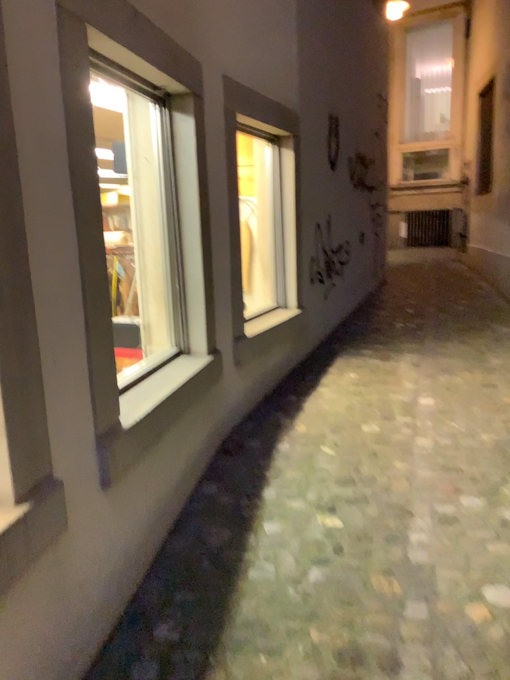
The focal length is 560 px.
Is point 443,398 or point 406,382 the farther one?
point 406,382

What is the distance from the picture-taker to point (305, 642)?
64.3 inches

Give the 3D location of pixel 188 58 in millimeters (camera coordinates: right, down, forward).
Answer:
(-273, -1144, 2340)

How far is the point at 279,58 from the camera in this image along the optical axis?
11.8 ft

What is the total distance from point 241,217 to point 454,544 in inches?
76.9

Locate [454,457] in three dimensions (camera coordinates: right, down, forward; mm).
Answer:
(943, 585, 2637)

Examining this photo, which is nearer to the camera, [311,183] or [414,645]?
[414,645]

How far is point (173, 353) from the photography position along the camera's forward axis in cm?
262

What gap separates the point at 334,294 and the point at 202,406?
242cm

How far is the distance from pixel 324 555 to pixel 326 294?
2732 millimetres

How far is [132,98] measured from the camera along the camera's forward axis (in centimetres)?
254

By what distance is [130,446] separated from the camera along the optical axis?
181 centimetres

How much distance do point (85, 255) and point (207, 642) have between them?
3.86ft

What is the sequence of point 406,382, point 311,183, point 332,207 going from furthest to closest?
point 332,207
point 311,183
point 406,382

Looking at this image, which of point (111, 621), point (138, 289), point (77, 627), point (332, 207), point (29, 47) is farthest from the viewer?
point (332, 207)

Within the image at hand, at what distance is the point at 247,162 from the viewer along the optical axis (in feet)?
10.8

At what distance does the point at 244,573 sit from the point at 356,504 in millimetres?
592

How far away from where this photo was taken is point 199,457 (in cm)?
256

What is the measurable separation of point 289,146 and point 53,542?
318cm

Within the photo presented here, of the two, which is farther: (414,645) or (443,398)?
(443,398)

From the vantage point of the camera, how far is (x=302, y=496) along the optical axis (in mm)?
2355

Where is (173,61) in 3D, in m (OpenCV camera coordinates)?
(-0.32, -1.05, 2.18)

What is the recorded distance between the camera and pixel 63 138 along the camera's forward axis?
1.44 metres
